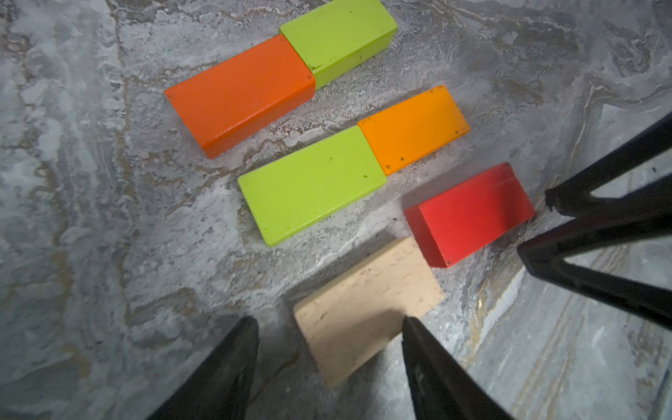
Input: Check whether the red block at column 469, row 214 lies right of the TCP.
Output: Yes
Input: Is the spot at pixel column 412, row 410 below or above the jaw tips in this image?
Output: The spot at pixel column 412, row 410 appears below the jaw tips in the image.
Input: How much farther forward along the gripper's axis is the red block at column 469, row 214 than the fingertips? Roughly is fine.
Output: Looks like 3 centimetres.
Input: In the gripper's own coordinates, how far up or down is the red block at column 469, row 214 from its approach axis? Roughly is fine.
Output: Shift 3 centimetres up.
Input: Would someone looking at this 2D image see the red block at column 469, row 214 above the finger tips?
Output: Yes.
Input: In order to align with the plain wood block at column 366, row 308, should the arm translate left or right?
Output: Hmm, right.
